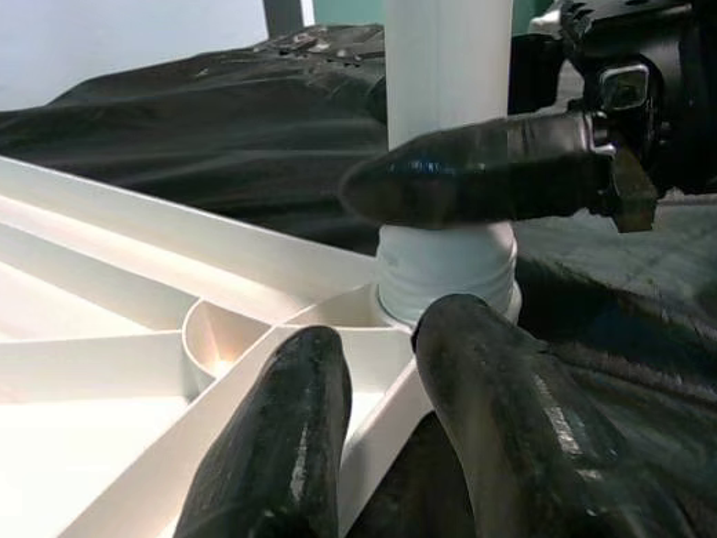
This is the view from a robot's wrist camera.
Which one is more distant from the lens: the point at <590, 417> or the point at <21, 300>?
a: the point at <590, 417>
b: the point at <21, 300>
b
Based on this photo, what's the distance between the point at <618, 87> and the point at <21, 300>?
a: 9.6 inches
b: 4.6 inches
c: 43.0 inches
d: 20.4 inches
a
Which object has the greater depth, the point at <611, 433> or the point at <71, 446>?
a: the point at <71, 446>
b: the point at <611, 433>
a
